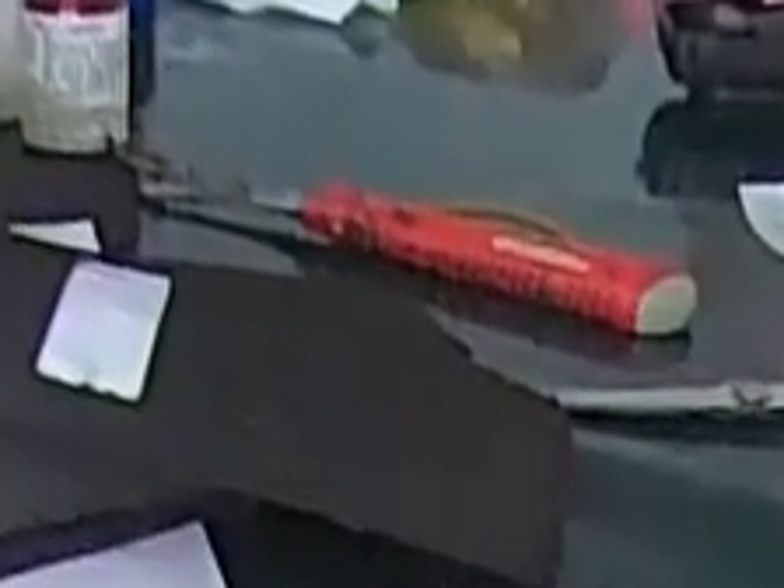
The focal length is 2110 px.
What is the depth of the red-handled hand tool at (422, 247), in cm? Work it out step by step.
Edges: (139, 172), (691, 319)
True span parallel to the image plane ≈ 15.9 cm
Apparent span = sqrt((691 - 139)^2 + (319 - 172)^2) = 571 px
Distance = focal length * true span / apparent span = 2110 * 15.9 / 571 = 58.8 cm
